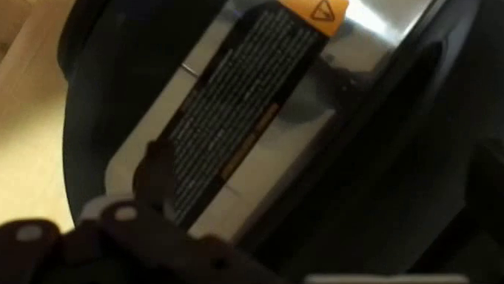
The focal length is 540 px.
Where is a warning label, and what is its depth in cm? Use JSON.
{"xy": [269, 50], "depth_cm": 21.9}
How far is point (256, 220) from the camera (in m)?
0.236
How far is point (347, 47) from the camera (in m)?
0.216
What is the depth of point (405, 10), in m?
0.212
